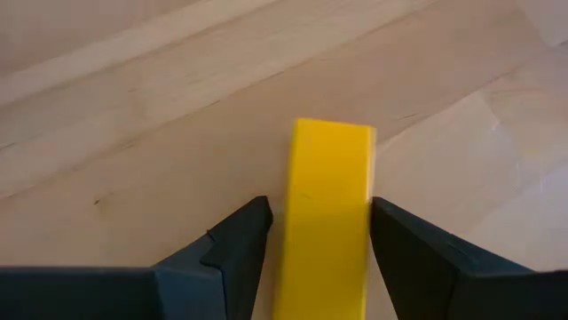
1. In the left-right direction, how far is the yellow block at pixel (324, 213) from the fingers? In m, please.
right: 0.002 m
